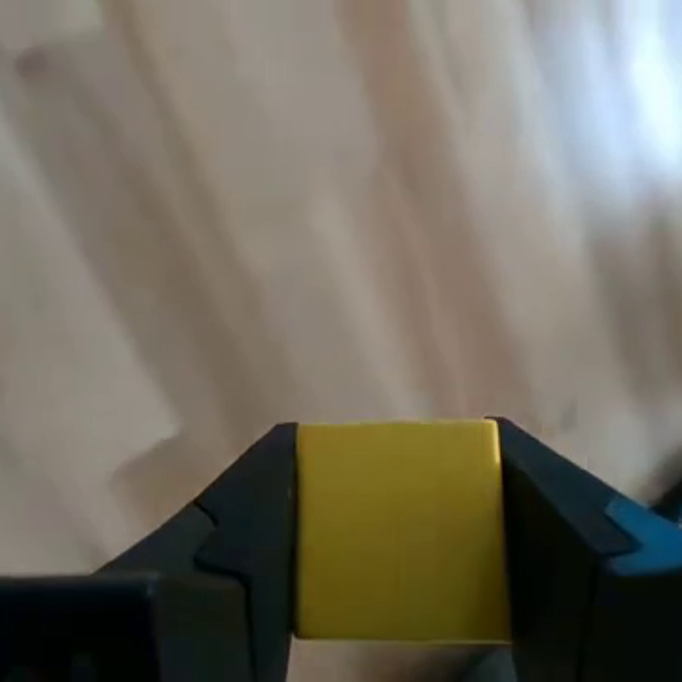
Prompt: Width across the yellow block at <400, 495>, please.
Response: 2.8 centimeters

